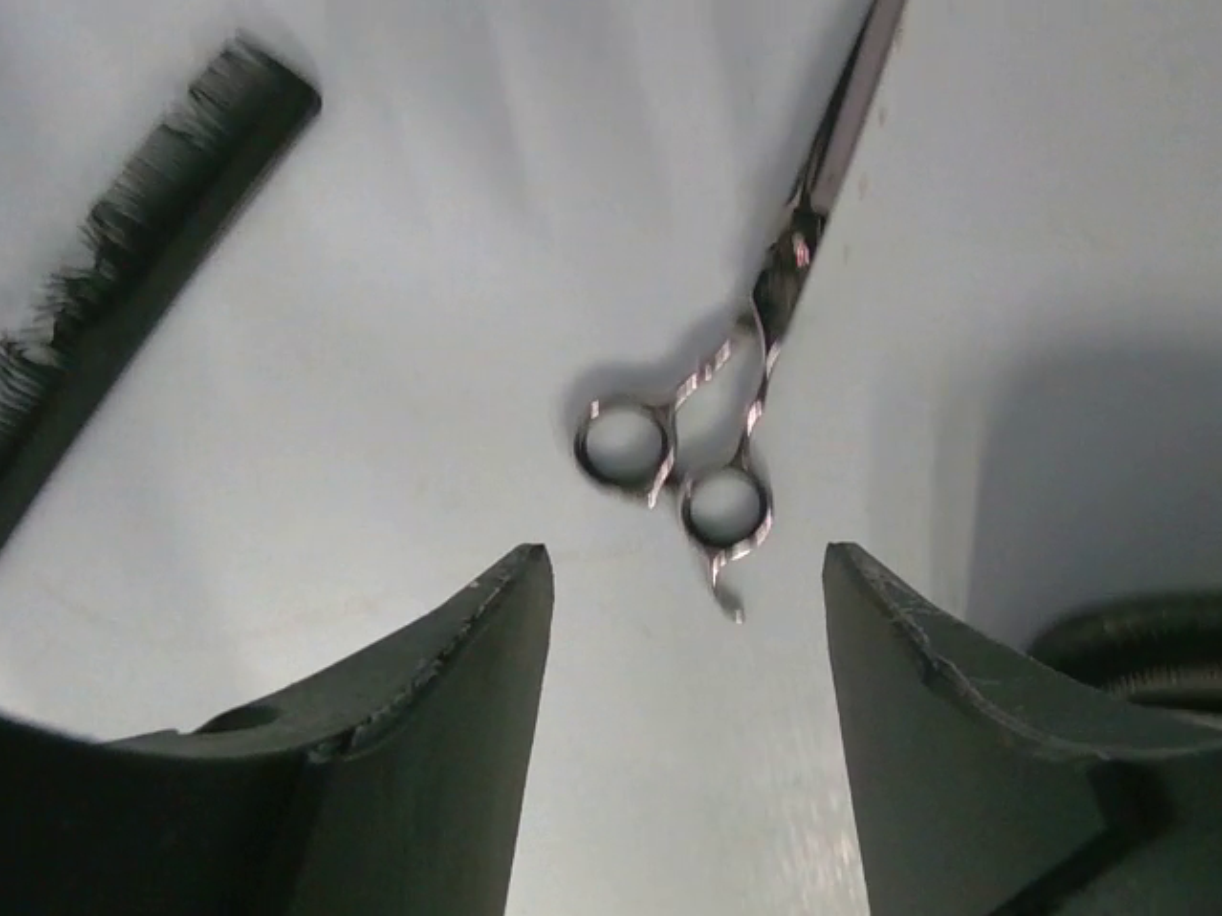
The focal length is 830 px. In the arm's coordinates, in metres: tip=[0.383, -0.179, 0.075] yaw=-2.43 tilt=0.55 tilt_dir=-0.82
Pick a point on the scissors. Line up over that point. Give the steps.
Scissors: at (639, 480)
Where the gripper would land: (693, 454)
Offset right in the image ≈ -0.014 m
Offset up in the image ≈ -0.007 m
Image right, in the arm's axes = (cos(yaw), sin(yaw)) = (cos(-2.43), sin(-2.43)) = (-0.757, -0.653)
Image up, in the arm's axes = (-sin(yaw), cos(yaw)) = (0.653, -0.757)
Move = offset right · image right + offset up · image up = -0.014 · (-0.757, -0.653) + (-0.007) · (0.653, -0.757) = (0.006, 0.014) m
Goal = tip + move = (0.383, -0.179) + (0.006, 0.014) = (0.389, -0.165) m
Distance to move = √(0.006² + 0.014²) = 0.015 m
Lined up before moving (within 0.02 m)? 0.015 < 0.02, so yes
